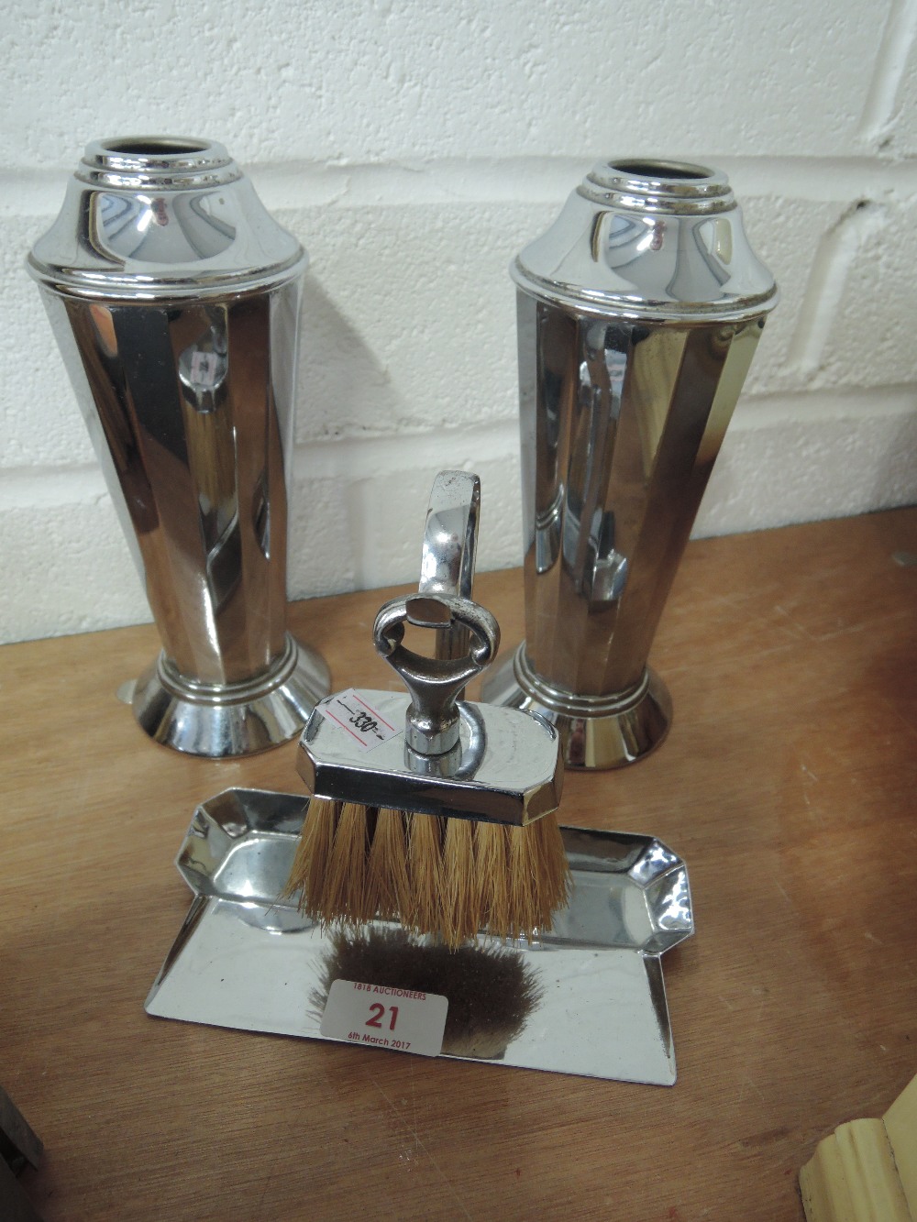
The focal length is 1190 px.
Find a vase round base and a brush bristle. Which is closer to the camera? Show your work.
Vase round base: pixel (231, 707), depth: about 42.3 cm
Brush bristle: pixel (429, 872), depth: about 34.4 cm
Compare the depths: 34.4 < 42.3
Answer: brush bristle
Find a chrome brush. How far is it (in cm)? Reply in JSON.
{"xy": [435, 773], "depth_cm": 31.8}
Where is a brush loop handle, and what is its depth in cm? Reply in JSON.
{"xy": [435, 671], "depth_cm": 31.6}
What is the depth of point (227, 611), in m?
0.402
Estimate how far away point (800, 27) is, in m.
0.430
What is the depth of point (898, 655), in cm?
48.4
